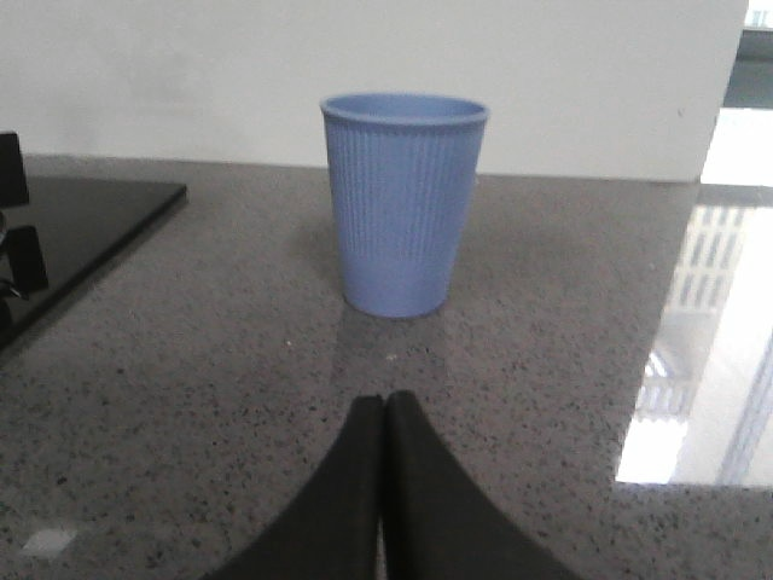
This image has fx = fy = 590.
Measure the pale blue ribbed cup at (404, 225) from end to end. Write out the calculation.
Actual span ≈ 12.1 cm
Edge pixels: (404, 93), (404, 318)
Span in the image = 318 - 93 = 225 px
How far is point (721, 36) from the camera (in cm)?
51.8
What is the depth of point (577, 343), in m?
0.297
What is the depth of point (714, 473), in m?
0.222
